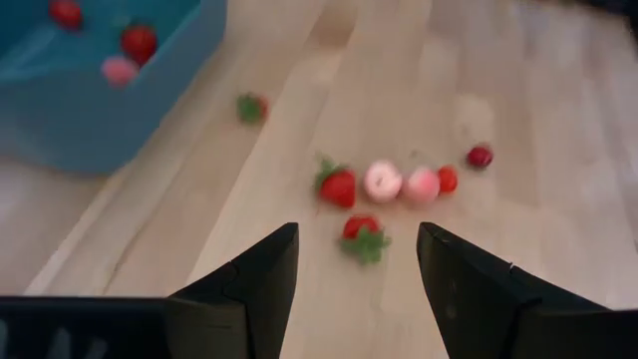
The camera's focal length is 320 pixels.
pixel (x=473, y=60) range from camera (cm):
41.9
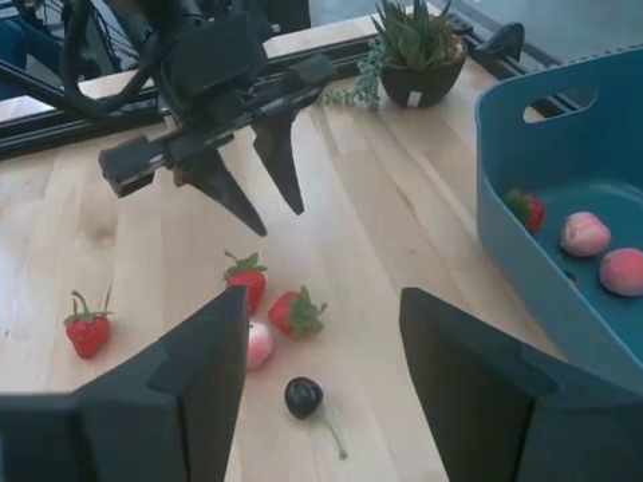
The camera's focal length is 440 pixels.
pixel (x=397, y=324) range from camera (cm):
33.4
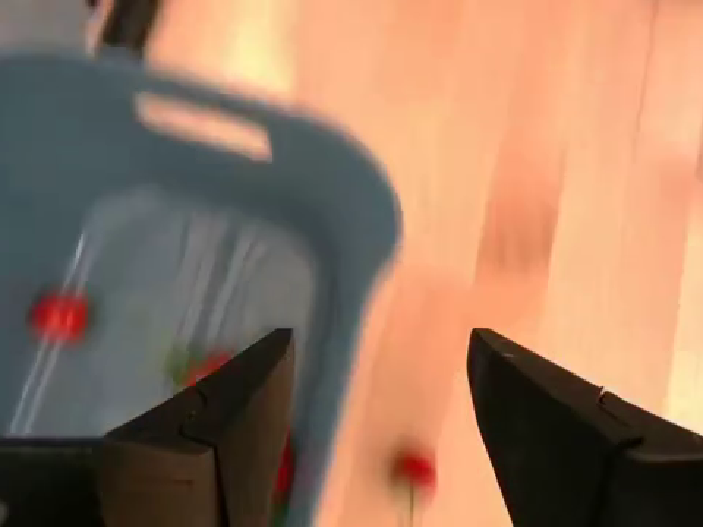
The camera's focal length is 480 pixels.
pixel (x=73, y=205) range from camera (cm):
25.5
